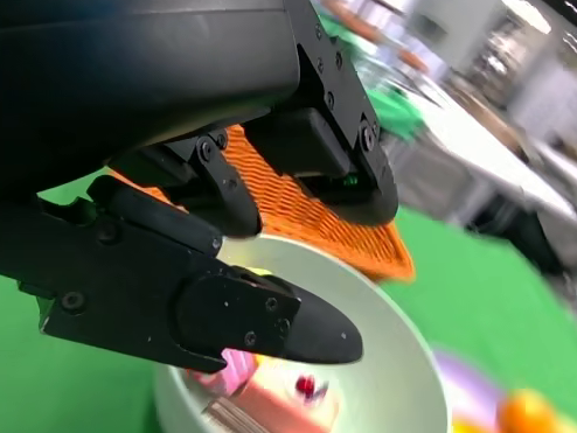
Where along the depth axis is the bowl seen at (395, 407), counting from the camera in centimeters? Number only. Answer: 32.8
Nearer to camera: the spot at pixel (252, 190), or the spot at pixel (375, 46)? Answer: spot at pixel (252, 190)
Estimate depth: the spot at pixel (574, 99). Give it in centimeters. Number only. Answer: 450.4
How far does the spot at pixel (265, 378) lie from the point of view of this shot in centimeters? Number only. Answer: 31.1
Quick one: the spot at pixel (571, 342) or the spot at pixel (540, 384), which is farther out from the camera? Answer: spot at pixel (571, 342)
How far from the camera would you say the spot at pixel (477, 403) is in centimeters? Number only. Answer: 46.0
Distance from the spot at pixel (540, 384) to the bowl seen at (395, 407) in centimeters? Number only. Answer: 34.1
